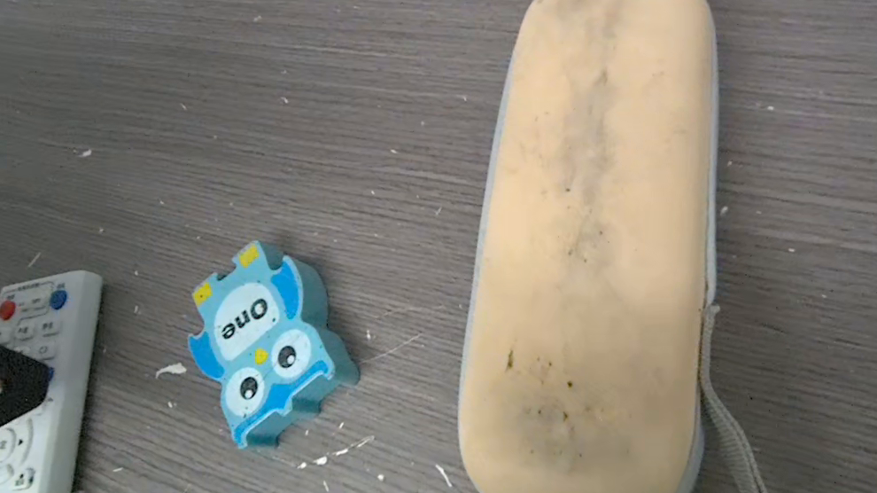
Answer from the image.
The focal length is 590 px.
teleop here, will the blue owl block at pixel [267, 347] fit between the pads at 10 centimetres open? yes
